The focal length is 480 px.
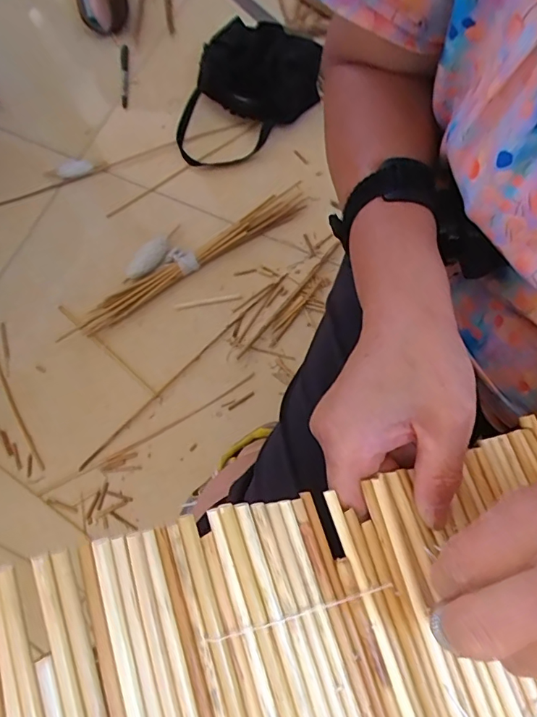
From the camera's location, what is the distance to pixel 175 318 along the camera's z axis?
0.767 meters

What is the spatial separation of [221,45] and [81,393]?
703 mm

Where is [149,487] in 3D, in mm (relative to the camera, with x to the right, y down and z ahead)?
(-172, 187, 696)

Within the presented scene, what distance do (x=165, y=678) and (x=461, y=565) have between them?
0.126 m

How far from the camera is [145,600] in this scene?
199 mm

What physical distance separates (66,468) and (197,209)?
0.472 metres

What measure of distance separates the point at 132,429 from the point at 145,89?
71.4 centimetres

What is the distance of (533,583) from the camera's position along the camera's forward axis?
16.1cm

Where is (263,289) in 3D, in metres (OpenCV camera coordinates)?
(-0.009, -0.112, 0.780)

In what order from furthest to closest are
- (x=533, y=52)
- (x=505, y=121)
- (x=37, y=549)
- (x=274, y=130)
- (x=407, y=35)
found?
1. (x=274, y=130)
2. (x=37, y=549)
3. (x=407, y=35)
4. (x=505, y=121)
5. (x=533, y=52)

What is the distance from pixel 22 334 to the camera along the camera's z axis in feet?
2.556

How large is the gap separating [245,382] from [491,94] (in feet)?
1.819

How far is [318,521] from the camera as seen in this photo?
22.3 centimetres

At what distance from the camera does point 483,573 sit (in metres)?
0.176

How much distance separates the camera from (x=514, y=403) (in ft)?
1.075

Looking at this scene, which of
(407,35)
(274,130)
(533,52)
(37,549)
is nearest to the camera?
(533,52)

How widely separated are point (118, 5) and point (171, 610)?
1.285 metres

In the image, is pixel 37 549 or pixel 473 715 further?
pixel 37 549

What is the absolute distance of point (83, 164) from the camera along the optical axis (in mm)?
847

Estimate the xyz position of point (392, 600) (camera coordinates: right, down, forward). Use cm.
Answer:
(5.6, 10.8, 21.6)

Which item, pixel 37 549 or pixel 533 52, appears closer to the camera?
pixel 533 52

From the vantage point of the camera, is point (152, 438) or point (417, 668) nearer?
point (417, 668)

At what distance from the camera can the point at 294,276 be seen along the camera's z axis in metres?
0.792
